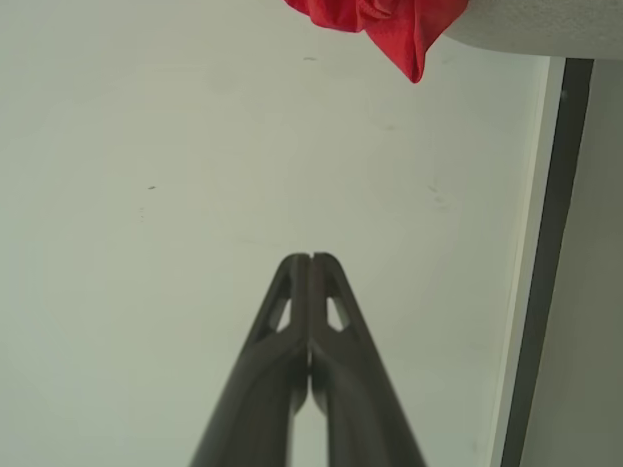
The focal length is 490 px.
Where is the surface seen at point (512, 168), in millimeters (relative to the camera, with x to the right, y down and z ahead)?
(273, -88, 648)

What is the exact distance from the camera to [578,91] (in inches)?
23.75

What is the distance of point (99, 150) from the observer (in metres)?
0.603

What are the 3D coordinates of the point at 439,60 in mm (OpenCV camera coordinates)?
(154, -208, 582)

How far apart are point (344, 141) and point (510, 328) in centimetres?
40.2

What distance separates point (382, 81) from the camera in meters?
0.593

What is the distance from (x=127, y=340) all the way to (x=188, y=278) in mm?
140

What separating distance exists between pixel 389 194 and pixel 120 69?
0.361 m

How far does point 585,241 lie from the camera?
660 mm

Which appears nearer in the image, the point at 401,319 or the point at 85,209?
the point at 85,209

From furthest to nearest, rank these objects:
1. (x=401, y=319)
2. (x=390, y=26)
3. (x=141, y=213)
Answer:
(x=401, y=319) > (x=141, y=213) > (x=390, y=26)

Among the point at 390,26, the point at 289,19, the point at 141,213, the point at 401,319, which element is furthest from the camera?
the point at 401,319

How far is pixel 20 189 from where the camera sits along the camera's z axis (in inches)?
24.17

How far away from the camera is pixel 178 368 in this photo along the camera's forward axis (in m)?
0.739

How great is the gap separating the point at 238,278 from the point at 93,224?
0.661 ft

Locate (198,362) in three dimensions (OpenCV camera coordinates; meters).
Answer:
(-0.172, 0.197, 0.738)

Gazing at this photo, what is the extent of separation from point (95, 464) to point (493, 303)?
70.7 centimetres

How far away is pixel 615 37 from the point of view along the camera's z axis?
248mm

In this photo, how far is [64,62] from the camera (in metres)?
0.560

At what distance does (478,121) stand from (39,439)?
2.697 feet

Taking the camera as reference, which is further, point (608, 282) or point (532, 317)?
point (532, 317)

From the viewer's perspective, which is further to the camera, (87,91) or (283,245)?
(283,245)

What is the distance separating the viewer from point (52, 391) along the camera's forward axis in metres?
0.736
